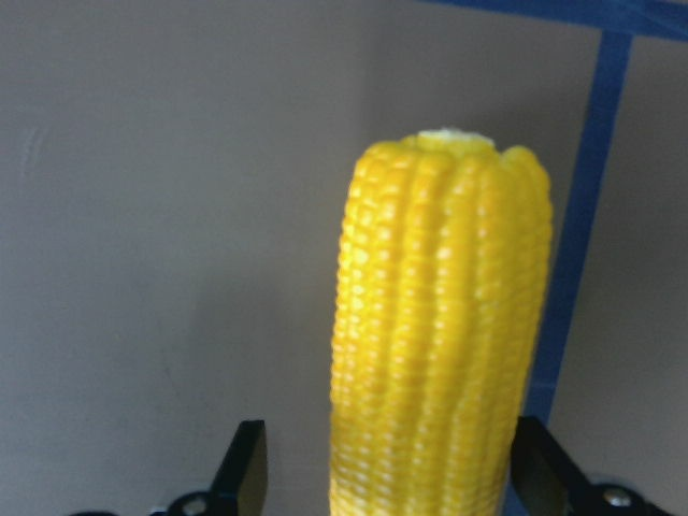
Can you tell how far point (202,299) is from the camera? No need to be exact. 0.15 meters
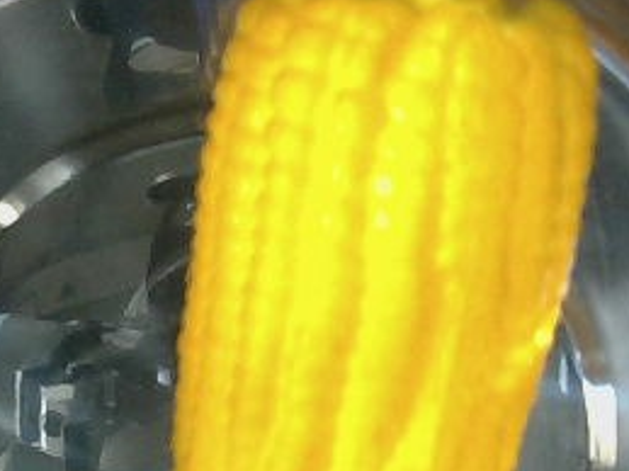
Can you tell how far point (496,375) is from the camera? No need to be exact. 0.15 meters
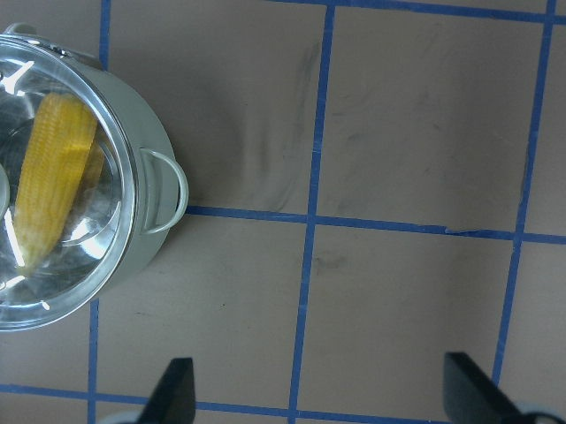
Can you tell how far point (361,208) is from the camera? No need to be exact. 0.46 meters
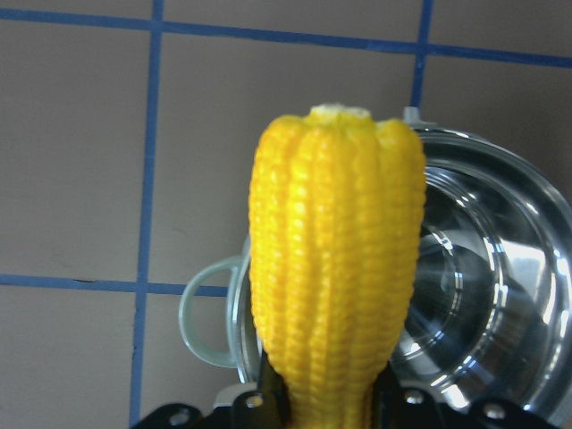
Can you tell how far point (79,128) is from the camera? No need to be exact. 0.37 meters
